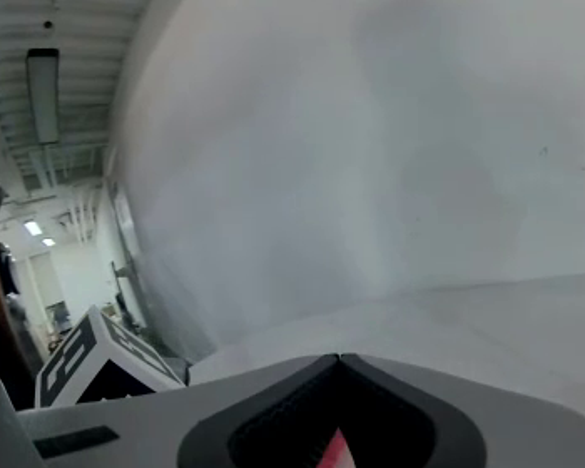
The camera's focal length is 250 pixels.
- Give me the range from the camera to point (557, 295). Use centimeters.
- around 23.0cm
- Give me the range from the camera to point (552, 295). Use centimeters.
- around 23.7cm
- Give me the range from the camera to point (470, 66). Use centimeters.
- around 28.5cm
- Give me the range from the camera to point (447, 336). Use centimeters.
- around 28.6cm
- Give me the range from the camera to point (386, 295). Use centimeters.
- around 50.1cm
- Give me the range from the camera to point (522, 264). Use centimeters.
- around 30.1cm
- How far into the scene is point (263, 204), counting from the camera (centimeters)?
- around 70.9cm
- What is the distance between point (470, 66) and point (552, 295), measured point to point (centimeters)?
- around 37.7cm
